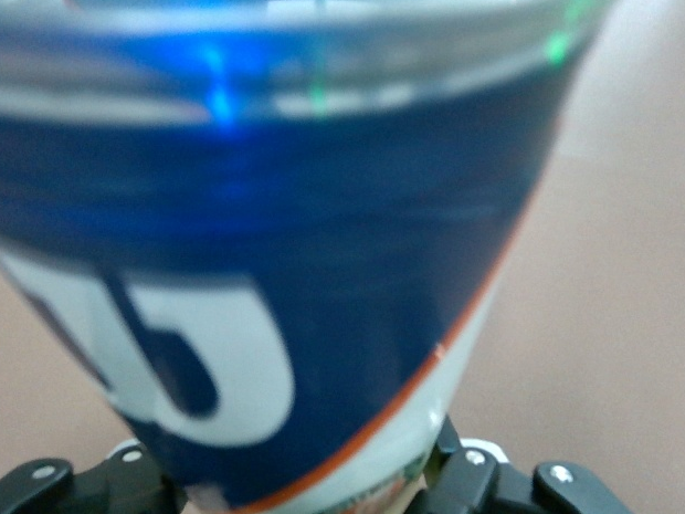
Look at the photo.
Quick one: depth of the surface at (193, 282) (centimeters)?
12.6 cm
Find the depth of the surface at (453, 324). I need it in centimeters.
21.9 cm
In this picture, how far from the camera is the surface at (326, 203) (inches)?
6.2 in
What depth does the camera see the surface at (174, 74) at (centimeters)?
15.6 cm
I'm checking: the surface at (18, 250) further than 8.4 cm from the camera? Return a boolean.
true
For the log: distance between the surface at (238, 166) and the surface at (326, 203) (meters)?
0.034 m
